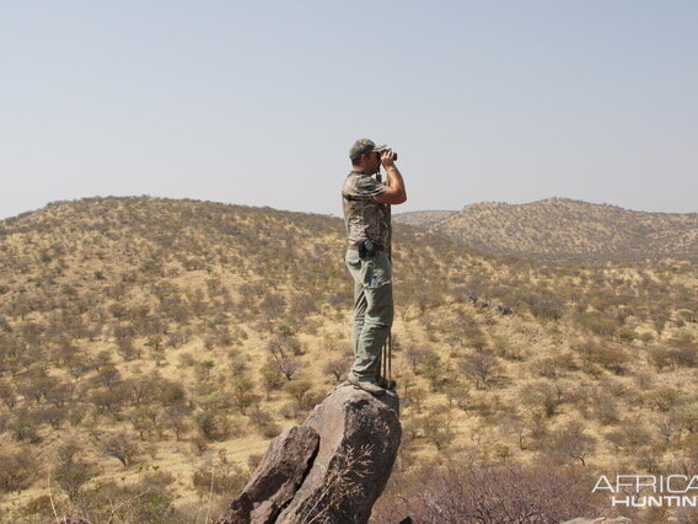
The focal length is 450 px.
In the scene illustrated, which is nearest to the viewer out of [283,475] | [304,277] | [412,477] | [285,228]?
[283,475]

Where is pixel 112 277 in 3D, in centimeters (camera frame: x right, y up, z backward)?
(-1594, -104, -3093)

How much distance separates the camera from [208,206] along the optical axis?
1919 inches

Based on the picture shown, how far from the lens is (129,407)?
49.0ft

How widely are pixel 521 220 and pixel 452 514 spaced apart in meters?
78.3

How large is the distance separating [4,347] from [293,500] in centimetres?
2253

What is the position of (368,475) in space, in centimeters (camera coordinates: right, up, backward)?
(19, -210, -442)

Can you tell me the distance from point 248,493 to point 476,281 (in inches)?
971

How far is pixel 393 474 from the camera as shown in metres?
9.75

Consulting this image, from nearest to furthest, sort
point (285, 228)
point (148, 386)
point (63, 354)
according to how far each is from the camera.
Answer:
point (148, 386), point (63, 354), point (285, 228)

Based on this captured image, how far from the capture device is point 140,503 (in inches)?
333

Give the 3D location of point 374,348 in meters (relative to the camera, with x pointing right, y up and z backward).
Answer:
(0.27, -0.91, -4.69)

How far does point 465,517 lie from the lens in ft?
21.1

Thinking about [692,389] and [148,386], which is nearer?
[692,389]

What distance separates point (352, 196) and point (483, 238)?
74.0 metres

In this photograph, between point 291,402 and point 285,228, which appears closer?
point 291,402

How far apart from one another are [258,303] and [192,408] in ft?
37.7

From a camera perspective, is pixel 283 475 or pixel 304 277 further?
pixel 304 277

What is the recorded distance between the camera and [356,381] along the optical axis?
479 cm

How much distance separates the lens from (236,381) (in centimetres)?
1608

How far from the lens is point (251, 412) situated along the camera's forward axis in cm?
1401

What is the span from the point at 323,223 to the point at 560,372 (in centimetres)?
3335

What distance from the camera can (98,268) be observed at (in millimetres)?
31949
